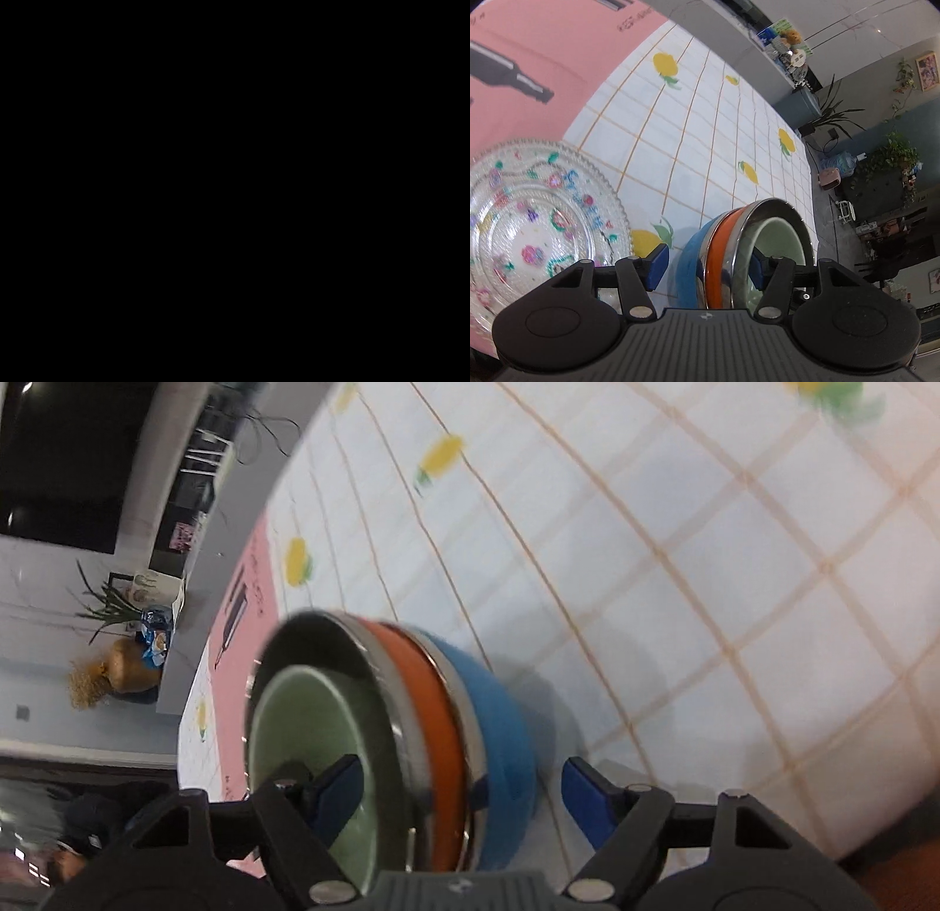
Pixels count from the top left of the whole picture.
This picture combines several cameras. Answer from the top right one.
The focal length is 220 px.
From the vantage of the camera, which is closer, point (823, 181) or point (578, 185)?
point (578, 185)

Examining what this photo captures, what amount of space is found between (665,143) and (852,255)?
2871 mm

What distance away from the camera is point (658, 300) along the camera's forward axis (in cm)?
17.4

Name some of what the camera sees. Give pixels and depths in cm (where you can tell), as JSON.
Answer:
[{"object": "flower-painted glass plate", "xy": [537, 221]}, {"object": "pink mat", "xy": [529, 88]}, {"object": "lemon-print tablecloth", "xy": [705, 132], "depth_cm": 29.5}, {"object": "grey counter", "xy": [734, 44], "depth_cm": 115.0}, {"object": "blue bowl", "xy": [689, 264]}]

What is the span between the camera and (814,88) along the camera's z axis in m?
1.537

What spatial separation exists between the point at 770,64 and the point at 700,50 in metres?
1.128

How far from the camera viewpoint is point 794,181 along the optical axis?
1.534 ft

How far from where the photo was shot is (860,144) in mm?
1895

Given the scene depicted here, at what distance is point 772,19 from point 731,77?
128.9cm

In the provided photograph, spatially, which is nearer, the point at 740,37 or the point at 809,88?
the point at 740,37

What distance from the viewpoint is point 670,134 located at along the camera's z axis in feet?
0.819

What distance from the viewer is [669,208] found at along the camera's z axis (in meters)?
0.216

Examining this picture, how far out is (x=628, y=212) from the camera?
0.185m

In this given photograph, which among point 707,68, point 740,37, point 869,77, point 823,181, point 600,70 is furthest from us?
point 823,181

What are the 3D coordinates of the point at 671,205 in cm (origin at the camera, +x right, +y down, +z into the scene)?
(-3.3, 0.9, 21.9)

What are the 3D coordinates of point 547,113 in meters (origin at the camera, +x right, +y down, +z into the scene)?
(-0.144, -0.076, 0.152)

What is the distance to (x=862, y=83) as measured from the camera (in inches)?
52.40

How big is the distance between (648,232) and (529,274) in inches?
4.40
